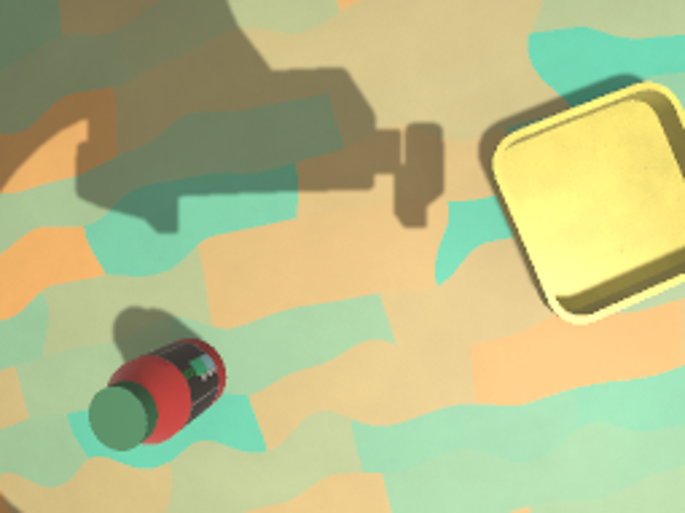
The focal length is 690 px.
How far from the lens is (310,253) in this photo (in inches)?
15.02

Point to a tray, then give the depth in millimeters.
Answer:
[611,202], 356 millimeters

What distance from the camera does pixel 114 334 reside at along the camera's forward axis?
1.308ft

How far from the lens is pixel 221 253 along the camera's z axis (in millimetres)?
388

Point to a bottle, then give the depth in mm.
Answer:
[157, 396], 307 mm

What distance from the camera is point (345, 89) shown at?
377mm

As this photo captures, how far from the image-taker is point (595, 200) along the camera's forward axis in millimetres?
357
